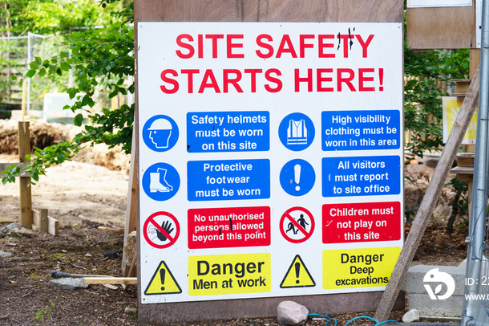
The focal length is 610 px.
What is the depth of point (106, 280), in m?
4.379
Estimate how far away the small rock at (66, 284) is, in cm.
464.5
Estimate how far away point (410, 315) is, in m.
3.945
